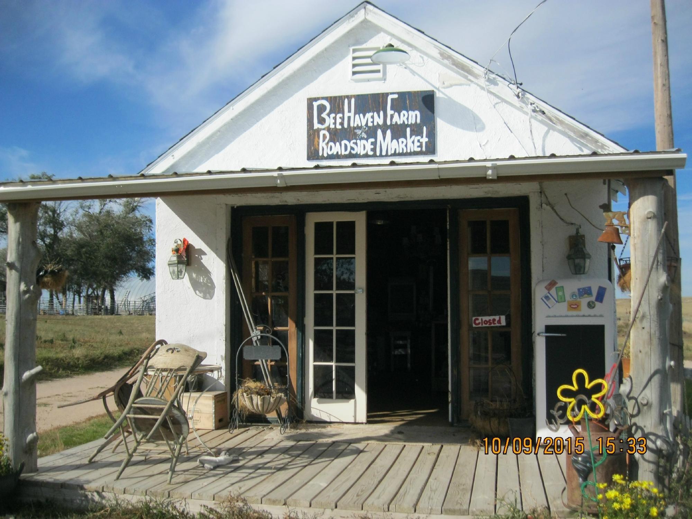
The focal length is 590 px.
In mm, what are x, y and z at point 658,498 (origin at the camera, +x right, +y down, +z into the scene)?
(1851, 1419, 3523)

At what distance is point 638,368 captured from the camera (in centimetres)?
382

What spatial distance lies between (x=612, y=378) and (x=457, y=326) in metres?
2.07

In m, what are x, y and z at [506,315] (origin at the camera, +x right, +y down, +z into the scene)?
(1.57, 0.54, 5.80)

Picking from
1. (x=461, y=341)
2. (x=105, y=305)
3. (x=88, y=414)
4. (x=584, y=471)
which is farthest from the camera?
(x=105, y=305)

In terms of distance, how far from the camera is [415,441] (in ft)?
18.0

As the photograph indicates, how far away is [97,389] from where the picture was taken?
484 inches

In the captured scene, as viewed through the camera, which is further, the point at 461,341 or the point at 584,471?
the point at 461,341

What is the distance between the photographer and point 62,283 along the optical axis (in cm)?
529

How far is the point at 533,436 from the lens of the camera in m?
5.21

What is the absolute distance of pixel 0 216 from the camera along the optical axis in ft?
99.7

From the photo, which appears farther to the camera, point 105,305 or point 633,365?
point 105,305

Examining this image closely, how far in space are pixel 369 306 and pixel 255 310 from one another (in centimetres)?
362

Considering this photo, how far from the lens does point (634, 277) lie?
3.90 metres

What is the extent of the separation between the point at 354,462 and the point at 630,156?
3.07 meters

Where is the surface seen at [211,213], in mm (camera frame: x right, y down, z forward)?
(-1425, -486, 6301)

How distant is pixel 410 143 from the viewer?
6.00 meters

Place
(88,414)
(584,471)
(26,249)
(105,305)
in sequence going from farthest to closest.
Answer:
1. (105,305)
2. (88,414)
3. (26,249)
4. (584,471)

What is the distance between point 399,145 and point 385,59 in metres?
0.85

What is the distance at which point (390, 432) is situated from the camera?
5863 mm

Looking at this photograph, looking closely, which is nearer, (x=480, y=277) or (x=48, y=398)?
(x=480, y=277)

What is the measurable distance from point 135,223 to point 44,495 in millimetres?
32747

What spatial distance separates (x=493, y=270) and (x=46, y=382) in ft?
36.5
